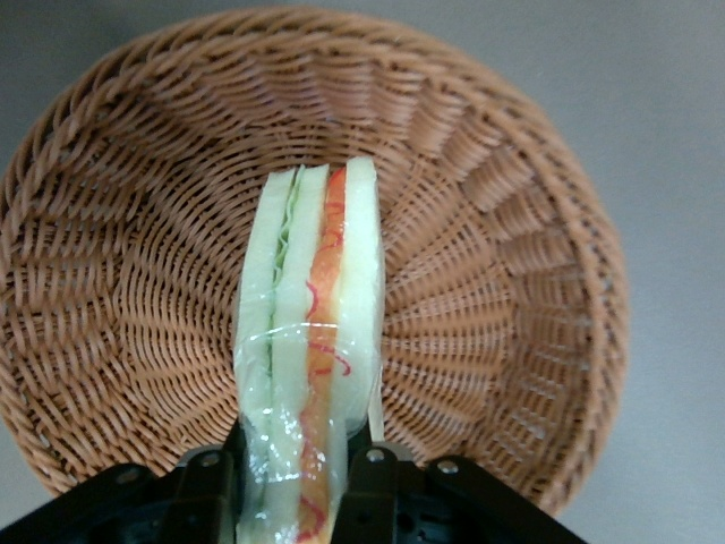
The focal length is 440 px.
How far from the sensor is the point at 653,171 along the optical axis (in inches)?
9.01

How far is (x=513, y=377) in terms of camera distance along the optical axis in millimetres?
235

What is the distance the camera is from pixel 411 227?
22.0cm

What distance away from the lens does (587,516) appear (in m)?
0.281

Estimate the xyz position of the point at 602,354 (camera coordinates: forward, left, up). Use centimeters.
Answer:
(18.8, -10.2, -3.3)

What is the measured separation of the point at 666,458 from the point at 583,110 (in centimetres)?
21.6

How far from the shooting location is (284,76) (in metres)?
0.184

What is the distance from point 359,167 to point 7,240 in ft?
0.510

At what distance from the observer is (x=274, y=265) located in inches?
5.83

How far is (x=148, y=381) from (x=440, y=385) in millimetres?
165

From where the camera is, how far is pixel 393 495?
99 millimetres

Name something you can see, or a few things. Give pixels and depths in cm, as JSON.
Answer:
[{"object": "basket", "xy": [113, 228], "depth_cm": 22.5}, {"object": "sandwich", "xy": [309, 340], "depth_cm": 13.7}]

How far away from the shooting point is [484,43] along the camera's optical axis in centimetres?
21.6

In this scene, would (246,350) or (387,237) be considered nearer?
(246,350)

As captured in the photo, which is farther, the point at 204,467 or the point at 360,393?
the point at 360,393

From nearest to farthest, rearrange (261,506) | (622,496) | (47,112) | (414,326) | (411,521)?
(411,521), (261,506), (47,112), (414,326), (622,496)

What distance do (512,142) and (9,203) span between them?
0.212 m

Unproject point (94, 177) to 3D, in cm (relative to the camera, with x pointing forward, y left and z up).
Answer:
(20.0, 12.4, 4.6)
